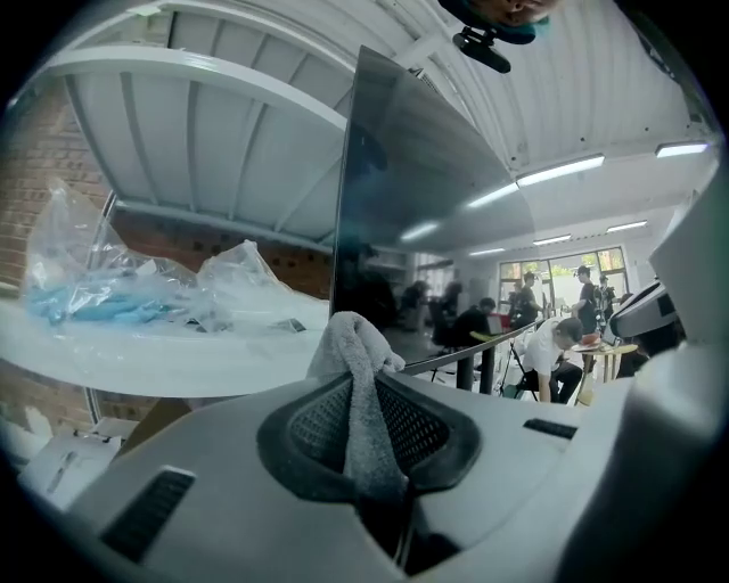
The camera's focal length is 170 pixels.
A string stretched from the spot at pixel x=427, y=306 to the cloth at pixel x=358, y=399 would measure 14.9 centimeters.
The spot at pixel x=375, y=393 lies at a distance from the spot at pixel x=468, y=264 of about 26.7 centimeters.
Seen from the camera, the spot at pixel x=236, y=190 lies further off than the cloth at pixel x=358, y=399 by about 32.9 centimeters.
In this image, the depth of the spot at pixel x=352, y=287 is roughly 15.6 centimeters.
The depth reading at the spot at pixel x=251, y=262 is 25.8 centimeters.
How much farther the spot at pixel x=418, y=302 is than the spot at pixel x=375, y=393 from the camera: 10.5 centimeters.
